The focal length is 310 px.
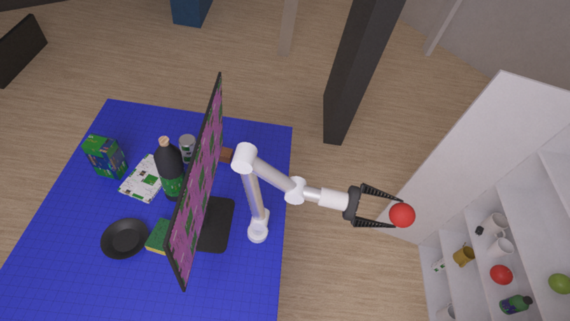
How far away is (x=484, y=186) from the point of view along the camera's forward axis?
4.625ft

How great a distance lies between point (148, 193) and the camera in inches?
46.07

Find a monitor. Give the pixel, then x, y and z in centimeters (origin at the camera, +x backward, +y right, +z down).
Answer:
(198, 197), at (-87.2, -24.1, 10.4)

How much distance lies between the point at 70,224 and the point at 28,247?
4.97 inches

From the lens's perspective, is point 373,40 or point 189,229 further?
point 373,40

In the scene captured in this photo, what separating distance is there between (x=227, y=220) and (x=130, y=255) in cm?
33.5

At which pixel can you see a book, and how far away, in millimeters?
[142, 181], 1199 millimeters

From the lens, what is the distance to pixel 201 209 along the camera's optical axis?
0.951 meters

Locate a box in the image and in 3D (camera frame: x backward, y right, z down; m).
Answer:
[105,156], at (-1.082, -0.623, -0.014)

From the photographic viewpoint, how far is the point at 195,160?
76.0 centimetres

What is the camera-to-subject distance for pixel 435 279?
1811mm

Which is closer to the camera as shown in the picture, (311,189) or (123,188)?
(311,189)

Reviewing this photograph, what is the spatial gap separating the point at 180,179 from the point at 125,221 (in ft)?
0.788

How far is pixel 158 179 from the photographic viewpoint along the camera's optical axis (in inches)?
47.70

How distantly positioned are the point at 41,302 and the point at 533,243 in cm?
170.8

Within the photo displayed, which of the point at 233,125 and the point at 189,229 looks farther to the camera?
the point at 233,125

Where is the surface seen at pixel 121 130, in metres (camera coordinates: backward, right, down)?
(-1.342, -0.702, -0.127)

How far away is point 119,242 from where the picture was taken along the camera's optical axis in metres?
1.057

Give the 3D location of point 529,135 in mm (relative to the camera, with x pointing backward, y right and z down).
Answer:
(-1157, 907, -91)

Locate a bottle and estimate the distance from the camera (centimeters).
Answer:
[169,167], 100.7 centimeters

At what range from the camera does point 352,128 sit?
2478 millimetres
